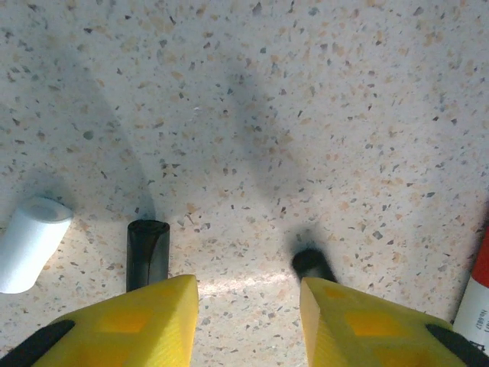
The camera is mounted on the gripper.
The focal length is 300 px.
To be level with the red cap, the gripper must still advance 3.4cm.
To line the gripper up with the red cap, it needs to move 10.4cm right.
